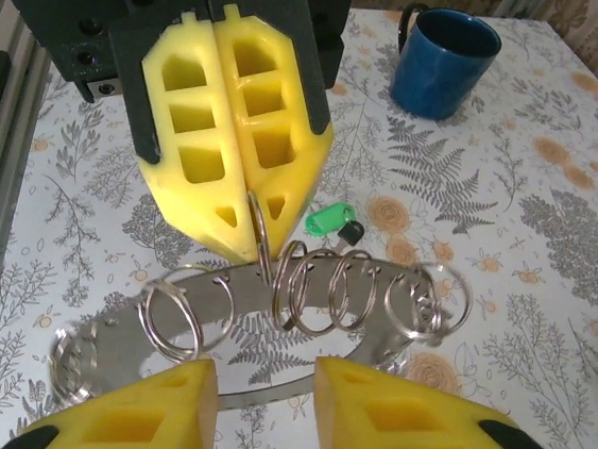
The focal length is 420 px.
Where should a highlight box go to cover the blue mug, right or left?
Right.
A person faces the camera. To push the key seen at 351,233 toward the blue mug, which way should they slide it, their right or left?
Left.
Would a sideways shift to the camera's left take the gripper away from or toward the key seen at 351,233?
Away from.
